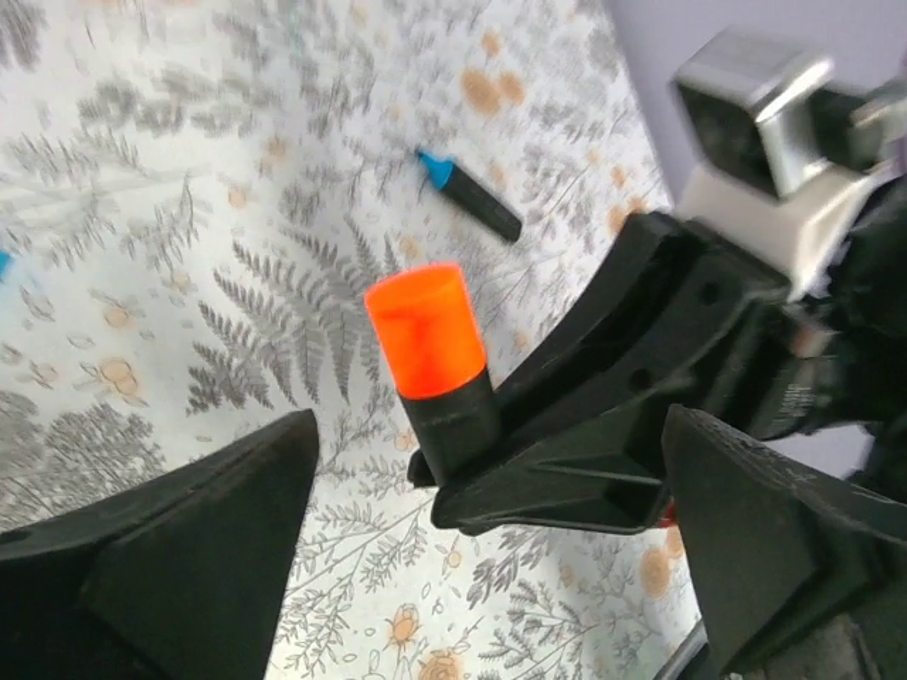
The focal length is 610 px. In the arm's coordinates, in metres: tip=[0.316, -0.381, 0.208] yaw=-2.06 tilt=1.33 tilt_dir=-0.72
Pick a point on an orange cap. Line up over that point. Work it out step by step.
Orange cap: at (417, 303)
Going straight down, the gripper lands at: (215, 494)
Gap right in the image: about -0.018 m, ignoring height (the point only appears right of the landing spot because of the viewpoint)
Gap up in the image: about 0.030 m
Image right, in the arm's axes = (cos(yaw), sin(yaw)) = (cos(-2.06), sin(-2.06)) = (-0.470, -0.883)
Image up, in the arm's axes = (-sin(yaw), cos(yaw)) = (0.883, -0.470)
Move = gap right * image right + gap up * image up = -0.018 * (-0.470, -0.883) + 0.030 * (0.883, -0.470) = (0.035, 0.002) m
Target = tip + move = (0.316, -0.381) + (0.035, 0.002) = (0.351, -0.379) m
Distance to move = sqrt(0.035^2 + 0.002^2) = 0.035 m
Lined up before the move (within 0.02 m)? 0.035 >= 0.02, so no
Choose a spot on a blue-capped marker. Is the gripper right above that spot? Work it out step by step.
Blue-capped marker: at (451, 177)
Going straight down, the gripper lands at: (215, 494)
Gap right in the image: about 0.108 m
Gap up in the image: about 0.215 m
Image right, in the arm's axes = (cos(yaw), sin(yaw)) = (cos(-2.06), sin(-2.06)) = (-0.470, -0.883)
Image up, in the arm's axes = (-sin(yaw), cos(yaw)) = (0.883, -0.470)
Move = gap right * image right + gap up * image up = 0.108 * (-0.470, -0.883) + 0.215 * (0.883, -0.470) = (0.139, -0.196) m
Target = tip + move = (0.316, -0.381) + (0.139, -0.196) = (0.455, -0.577) m
Distance to move = sqrt(0.139^2 + (-0.196)^2) = 0.240 m
Lined up (within 0.02 m)? 0.240 >= 0.02, so no
